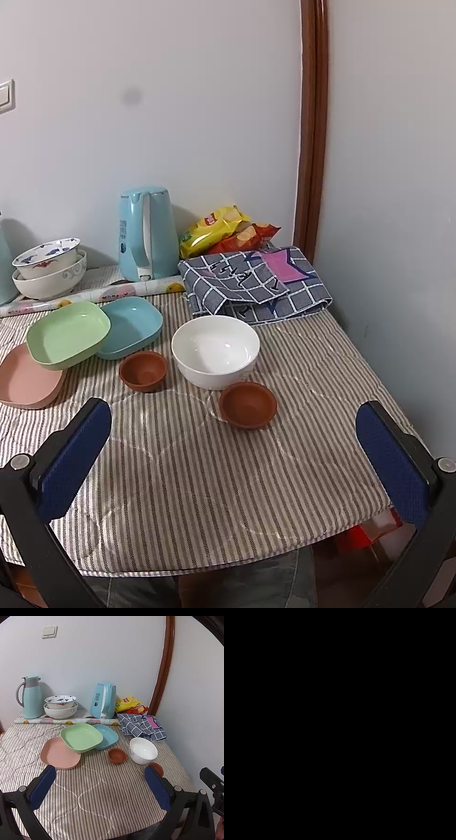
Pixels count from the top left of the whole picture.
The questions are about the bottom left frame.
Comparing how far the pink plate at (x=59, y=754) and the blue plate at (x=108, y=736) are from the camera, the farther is the blue plate.
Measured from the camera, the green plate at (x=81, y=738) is 39.7 centimeters away.
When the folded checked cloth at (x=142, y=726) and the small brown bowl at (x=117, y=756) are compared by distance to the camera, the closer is the small brown bowl.
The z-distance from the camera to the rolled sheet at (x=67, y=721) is 50.1 centimeters.
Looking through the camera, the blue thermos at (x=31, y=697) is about 42.6 centimeters away.
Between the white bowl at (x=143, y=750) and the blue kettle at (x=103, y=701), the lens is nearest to the white bowl.
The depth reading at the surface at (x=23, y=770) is 23.8 centimeters.
